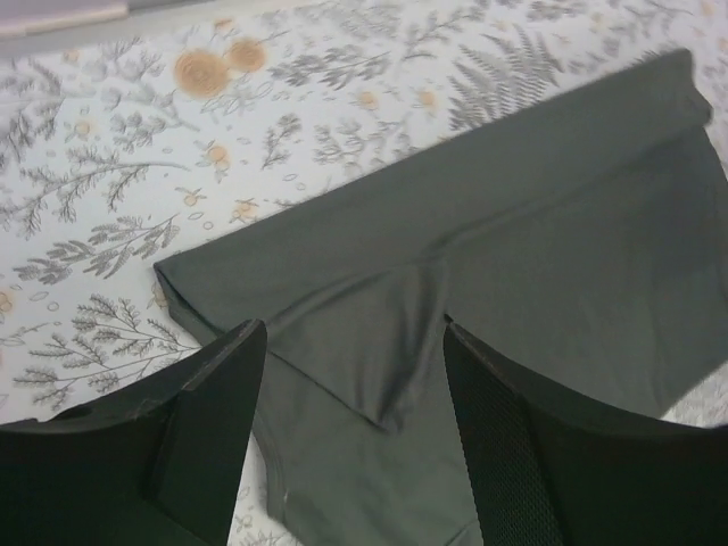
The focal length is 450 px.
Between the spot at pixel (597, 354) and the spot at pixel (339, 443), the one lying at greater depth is the spot at pixel (597, 354).
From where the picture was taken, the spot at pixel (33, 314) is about 29.4 cm away.
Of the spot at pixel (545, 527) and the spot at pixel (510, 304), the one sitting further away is the spot at pixel (510, 304).
